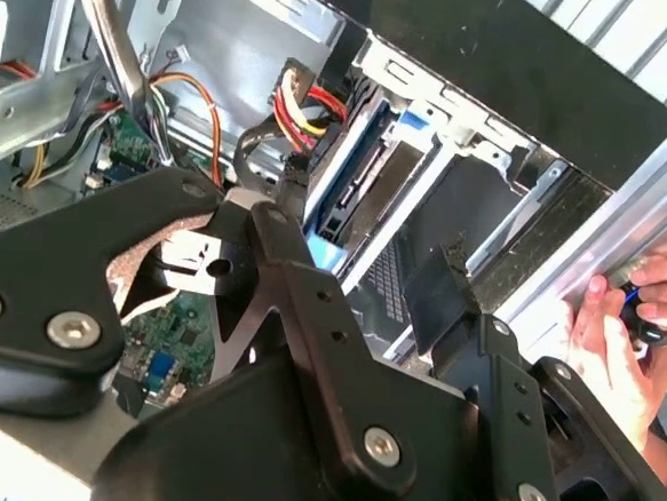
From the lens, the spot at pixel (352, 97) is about 248 mm away.
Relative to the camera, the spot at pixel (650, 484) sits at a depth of 88 mm.
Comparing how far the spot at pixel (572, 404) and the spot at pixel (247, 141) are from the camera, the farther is the spot at pixel (247, 141).
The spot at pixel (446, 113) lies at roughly 192 mm from the camera.
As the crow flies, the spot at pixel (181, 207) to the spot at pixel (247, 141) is 131 mm.
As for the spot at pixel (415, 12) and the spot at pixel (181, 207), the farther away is the spot at pixel (415, 12).
